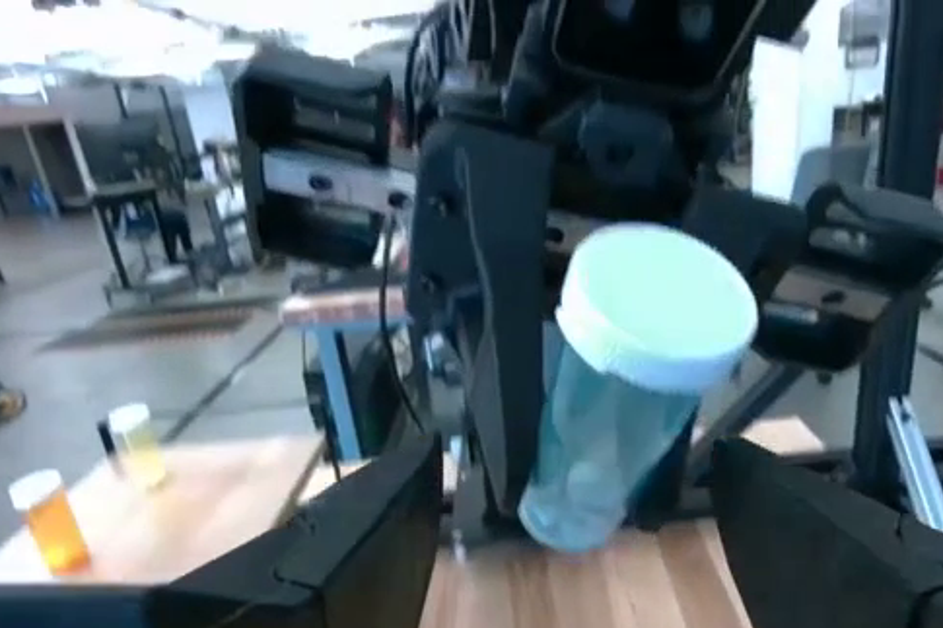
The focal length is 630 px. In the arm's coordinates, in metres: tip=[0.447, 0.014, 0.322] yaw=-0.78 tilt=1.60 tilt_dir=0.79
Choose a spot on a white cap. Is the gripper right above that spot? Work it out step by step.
White cap: pixel (32, 488)
Where the gripper would land: below the image
Offset right in the image ≈ -0.336 m
Offset up in the image ≈ 0.243 m
Image right, in the arm's axes = (cos(yaw), sin(yaw)) = (cos(-0.78), sin(-0.78)) = (0.711, -0.703)
Image up, in the arm's axes = (-sin(yaw), cos(yaw)) = (0.703, 0.711)
Move = offset right × image right + offset up × image up = -0.336 × (0.711, -0.703) + 0.243 × (0.703, 0.711) = (-0.068, 0.409) m
Target = tip + move = (0.447, 0.014) + (-0.068, 0.409) = (0.379, 0.423) m
Length of the move = √((-0.068)² + 0.409²) = 0.415 m
Lined up (within 0.02 m)? 0.415 ≥ 0.02, so no
